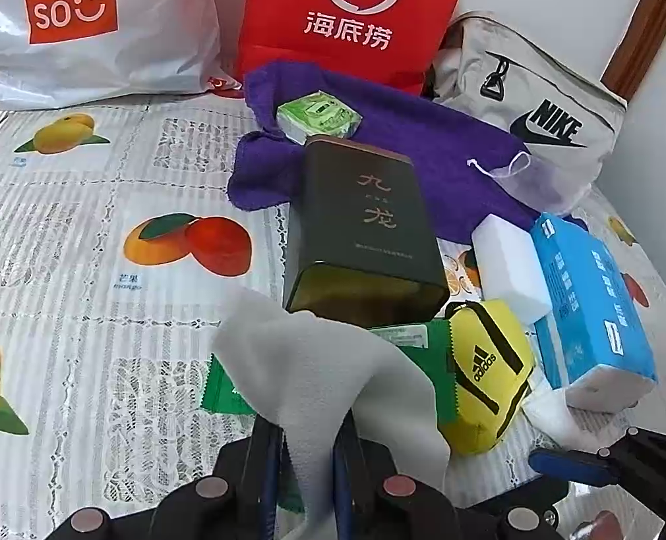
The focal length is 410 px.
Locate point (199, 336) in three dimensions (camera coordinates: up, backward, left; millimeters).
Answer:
(-36, -208, 72)

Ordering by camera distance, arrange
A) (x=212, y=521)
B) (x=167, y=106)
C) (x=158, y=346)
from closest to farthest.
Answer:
(x=212, y=521), (x=158, y=346), (x=167, y=106)

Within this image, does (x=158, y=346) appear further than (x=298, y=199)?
No

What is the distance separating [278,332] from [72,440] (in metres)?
0.134

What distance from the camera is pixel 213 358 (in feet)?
0.654

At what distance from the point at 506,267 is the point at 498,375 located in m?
0.086

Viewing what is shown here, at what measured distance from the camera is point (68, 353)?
0.575 feet

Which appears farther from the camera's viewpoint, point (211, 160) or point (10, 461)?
point (211, 160)

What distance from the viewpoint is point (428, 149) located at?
17.05 inches

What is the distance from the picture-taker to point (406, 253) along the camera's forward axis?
20.7 centimetres

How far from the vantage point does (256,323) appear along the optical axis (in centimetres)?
9.5

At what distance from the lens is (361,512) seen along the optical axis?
2.69 inches

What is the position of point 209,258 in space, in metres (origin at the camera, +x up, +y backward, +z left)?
(0.008, -0.246, 0.077)

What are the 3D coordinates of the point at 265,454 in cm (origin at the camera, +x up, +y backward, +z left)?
(-4.2, -8.5, 1.5)

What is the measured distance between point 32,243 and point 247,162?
6.09 inches

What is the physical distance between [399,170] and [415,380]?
0.170 metres

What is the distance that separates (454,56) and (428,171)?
8.65 inches

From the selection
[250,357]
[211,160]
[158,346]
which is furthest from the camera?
[211,160]

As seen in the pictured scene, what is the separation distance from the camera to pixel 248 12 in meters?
0.365

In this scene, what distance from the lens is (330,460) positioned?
3.65 inches

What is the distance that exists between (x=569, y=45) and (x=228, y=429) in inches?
31.99

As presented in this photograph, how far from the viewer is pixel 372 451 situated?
9.2cm

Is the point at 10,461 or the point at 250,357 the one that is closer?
the point at 250,357
